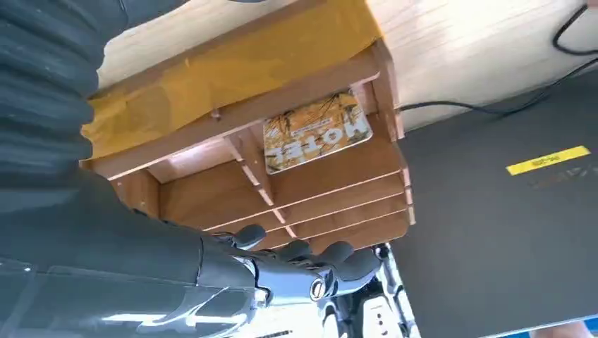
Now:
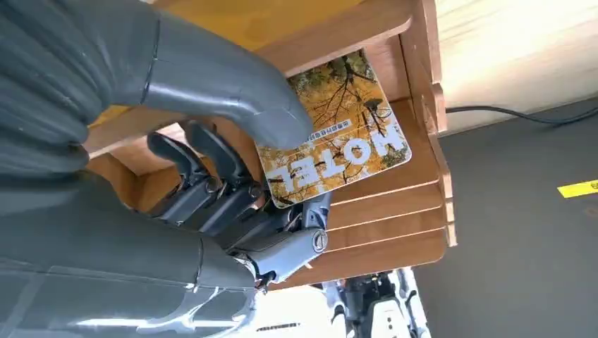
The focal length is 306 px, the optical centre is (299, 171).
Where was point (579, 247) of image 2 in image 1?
[523, 214]
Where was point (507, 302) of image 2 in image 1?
[468, 263]
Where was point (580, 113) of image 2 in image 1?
[522, 104]
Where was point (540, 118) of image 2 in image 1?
[491, 109]
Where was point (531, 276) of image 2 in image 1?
[487, 240]
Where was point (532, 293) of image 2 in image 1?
[487, 254]
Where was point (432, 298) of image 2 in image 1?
[408, 267]
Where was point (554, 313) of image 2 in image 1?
[505, 268]
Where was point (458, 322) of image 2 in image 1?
[430, 284]
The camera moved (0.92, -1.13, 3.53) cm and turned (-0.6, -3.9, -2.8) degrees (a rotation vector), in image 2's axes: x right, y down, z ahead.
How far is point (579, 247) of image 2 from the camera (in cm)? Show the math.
In image 1: (523, 214)
Lens distortion: small
Corrected for the turn = (523, 214) rotated by (0.6, 3.9, 2.8) degrees = (554, 225)
Parallax in x = 554 − 579 = -25 px
Pixels from centre = 554 − 299 = 255 px
Depth = (focal length × move right − pixels from centre × move ahead) / parallax = (306 × 0.92 − 255 × 3.53) / (-25) = (281.52 − 900.15) / (-25) = -618.63 / (-25) = 24.7 cm
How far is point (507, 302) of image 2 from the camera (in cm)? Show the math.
In image 1: (468, 263)
Lens distortion: small
Corrected for the turn = (468, 263) rotated by (0.6, 3.9, 2.8) degrees = (491, 272)
Parallax in y = 272 − 302 = -30 px
Pixels from centre = 272 − 171 = 101 px
Depth = (focal length × move down − pixels from centre × move ahead) / parallax = (306 × (-1.13) − 101 × 3.53) / (-30) = (-345.78 − 356.53) / (-30) = -702.31 / (-30) = 23.4 cm
